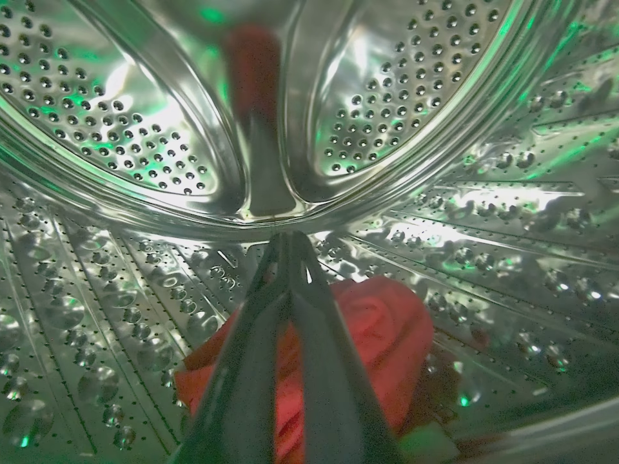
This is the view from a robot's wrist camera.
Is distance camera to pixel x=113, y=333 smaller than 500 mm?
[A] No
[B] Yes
[B]
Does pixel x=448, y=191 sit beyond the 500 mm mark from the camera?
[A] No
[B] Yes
[A]
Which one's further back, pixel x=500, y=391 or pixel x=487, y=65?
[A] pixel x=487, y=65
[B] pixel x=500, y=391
[A]
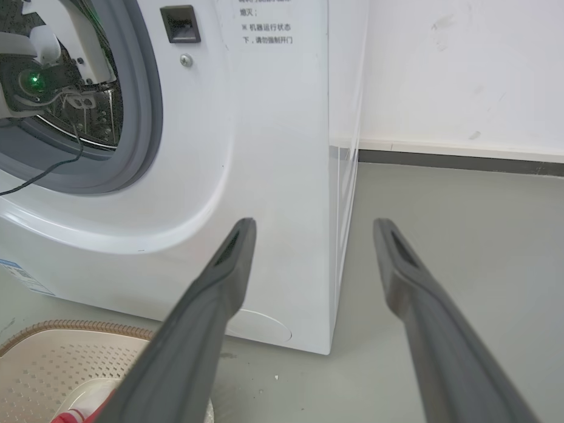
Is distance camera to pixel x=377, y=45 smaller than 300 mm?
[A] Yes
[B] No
[B]
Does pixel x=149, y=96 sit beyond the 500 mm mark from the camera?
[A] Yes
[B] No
[B]
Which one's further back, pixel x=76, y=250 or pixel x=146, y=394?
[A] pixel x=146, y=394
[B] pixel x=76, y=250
[B]
